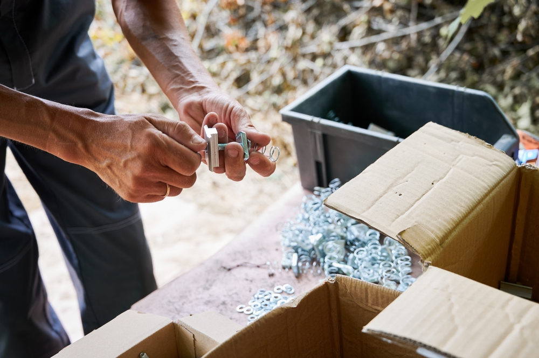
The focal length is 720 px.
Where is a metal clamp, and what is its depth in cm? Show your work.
Pixel: (221, 146)
Edge pixels: (206, 148), (250, 142)
Size in pixels = √((250 - 206)² + (148 - 142)²) = 44 px
Actual size ≈ 5.0 cm
Distance from the camera = focal length × actual size / size in pixels = 720 × 5.0 / 44 = 81.8 cm
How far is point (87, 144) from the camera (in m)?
0.805
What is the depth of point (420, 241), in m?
0.675
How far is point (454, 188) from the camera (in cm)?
72.2
